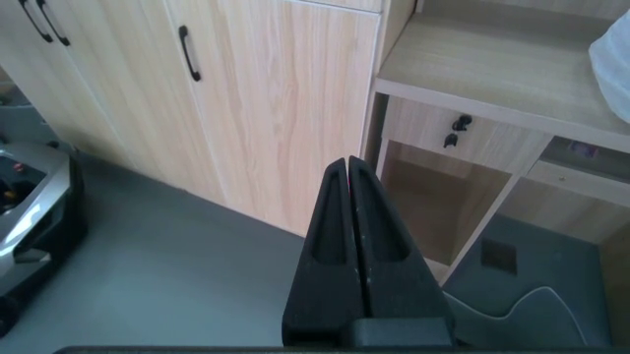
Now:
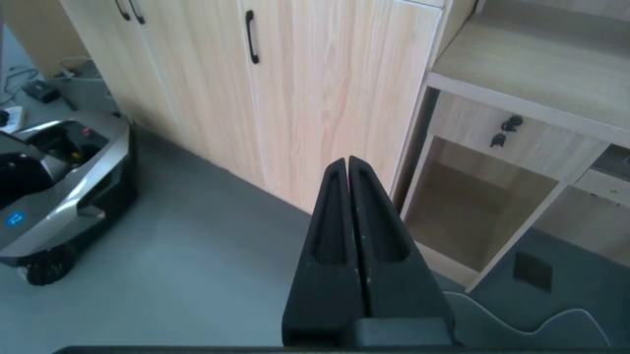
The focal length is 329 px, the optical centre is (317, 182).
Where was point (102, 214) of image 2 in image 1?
[47, 257]
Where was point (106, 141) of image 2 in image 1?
[43, 175]
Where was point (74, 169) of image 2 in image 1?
[7, 211]
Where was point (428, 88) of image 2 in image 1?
[377, 93]
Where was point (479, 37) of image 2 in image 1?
[422, 37]
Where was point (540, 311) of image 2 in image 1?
[509, 295]
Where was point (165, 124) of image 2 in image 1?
[111, 149]
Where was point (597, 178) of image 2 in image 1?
[546, 168]
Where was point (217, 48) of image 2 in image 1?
[153, 67]
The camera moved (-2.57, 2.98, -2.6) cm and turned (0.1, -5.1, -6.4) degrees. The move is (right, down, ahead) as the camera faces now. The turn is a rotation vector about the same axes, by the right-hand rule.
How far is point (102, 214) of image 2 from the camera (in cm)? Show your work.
Same point in image 1: (47, 257)
Lens distortion: small
Corrected for the turn = (47, 257) rotated by (-0.1, 5.1, 6.4) degrees = (87, 226)
Disparity in x = 87 - 102 = -15 px
Pixels from centre = 87 - 317 = -230 px
Depth = (focal length * move right - pixels from centre * move ahead) / disparity = (329 * (-2.57) - (-230) * (-2.6)) / (-15) = (-845.53 - 598) / (-15) = -1443.53 / (-15) = 96.2 cm
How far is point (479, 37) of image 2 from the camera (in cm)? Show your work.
Same point in image 1: (422, 37)
Lens distortion: small
Corrected for the turn = (422, 37) rotated by (-0.1, 5.1, 6.4) degrees = (471, 47)
Disparity in y = 47 - 37 = 10 px
Pixels from centre = 47 - 182 = -135 px
Depth = (focal length * move down - pixels from centre * move ahead) / disparity = (329 * 2.98 - (-135) * (-2.6)) / 10 = (980.42 - 351) / 10 = 629.42 / 10 = 62.9 cm
